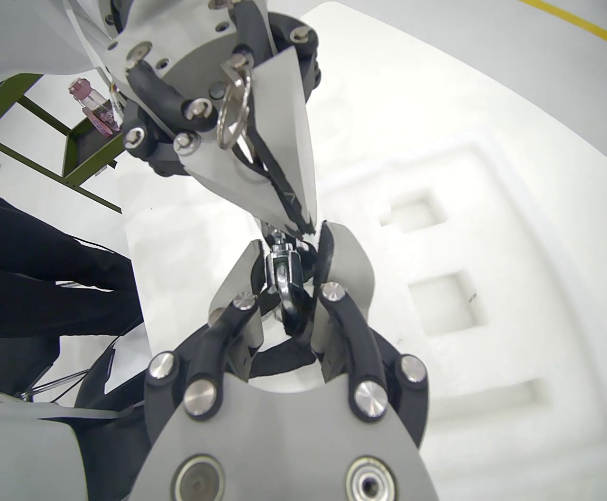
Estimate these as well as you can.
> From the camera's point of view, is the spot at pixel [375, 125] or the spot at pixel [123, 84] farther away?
spot at pixel [375, 125]
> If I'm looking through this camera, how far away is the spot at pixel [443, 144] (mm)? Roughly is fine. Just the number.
231
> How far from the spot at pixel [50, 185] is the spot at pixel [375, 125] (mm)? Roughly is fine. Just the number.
2440
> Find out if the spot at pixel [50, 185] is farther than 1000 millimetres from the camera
Yep
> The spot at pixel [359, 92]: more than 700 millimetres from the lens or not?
Nope
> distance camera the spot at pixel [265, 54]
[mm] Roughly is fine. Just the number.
75
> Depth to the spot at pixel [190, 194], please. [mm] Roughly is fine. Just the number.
377
